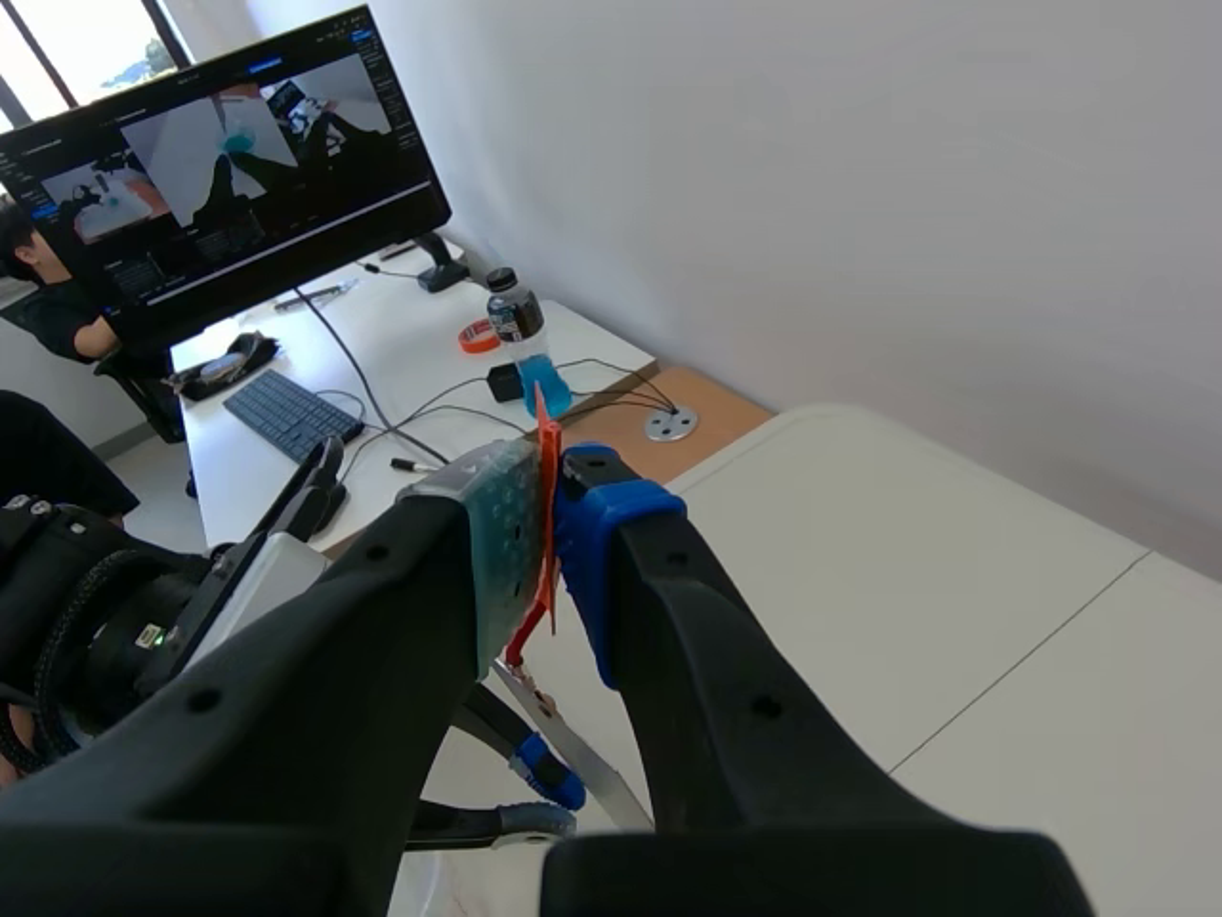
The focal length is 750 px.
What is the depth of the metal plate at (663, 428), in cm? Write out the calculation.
Physical span: about 7.1 cm
Edges: (646, 423), (697, 423)
Span in the image = 697 - 646 = 51 px
Distance = focal length * physical span / span in the image = 750 * 7.1 / 51 = 104.4 cm
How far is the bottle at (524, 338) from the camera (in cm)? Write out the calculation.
Physical span: about 22.3 cm
Edges: (497, 269), (555, 414)
Span in the image = sqrt((555 - 497)^2 + (414 - 269)^2) = 156 px
Distance = focal length * physical span / span in the image = 750 * 22.3 / 156 = 107.2 cm
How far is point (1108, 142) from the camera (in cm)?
46.9
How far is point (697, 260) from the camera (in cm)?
95.0
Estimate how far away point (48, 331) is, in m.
2.193
